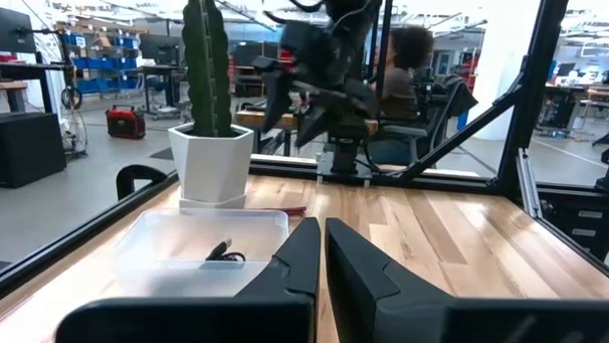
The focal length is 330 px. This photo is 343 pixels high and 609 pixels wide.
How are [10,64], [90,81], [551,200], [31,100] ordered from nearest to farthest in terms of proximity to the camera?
[551,200], [10,64], [31,100], [90,81]

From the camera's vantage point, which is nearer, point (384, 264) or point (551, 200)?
point (384, 264)

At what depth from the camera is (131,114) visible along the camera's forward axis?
4.226m

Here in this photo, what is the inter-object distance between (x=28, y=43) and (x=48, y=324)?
4.522 meters

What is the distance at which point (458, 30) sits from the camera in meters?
4.571

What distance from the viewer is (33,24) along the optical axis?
364.3 centimetres

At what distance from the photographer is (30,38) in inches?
139.04

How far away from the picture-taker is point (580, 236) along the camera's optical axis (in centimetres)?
73.1

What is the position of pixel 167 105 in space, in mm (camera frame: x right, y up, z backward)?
(-2261, 1091, -5324)

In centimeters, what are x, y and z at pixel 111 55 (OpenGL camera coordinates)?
(-292.5, 174.6, -485.9)

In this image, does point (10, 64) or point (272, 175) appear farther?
point (10, 64)

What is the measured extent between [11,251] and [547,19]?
258.9 cm

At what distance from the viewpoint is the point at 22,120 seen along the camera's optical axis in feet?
8.736

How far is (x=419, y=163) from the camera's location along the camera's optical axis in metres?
0.747

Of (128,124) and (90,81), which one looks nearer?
(128,124)

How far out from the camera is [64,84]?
3764mm

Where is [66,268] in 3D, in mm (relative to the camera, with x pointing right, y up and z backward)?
(-304, -123, -404)

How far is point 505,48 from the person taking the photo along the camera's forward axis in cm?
426.2

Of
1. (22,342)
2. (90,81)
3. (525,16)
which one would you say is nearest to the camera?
(22,342)

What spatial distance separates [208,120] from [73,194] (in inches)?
106.93

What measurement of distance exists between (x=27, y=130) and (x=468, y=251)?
3467 mm

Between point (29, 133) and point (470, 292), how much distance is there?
11.478ft

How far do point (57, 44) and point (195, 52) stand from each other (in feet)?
14.599
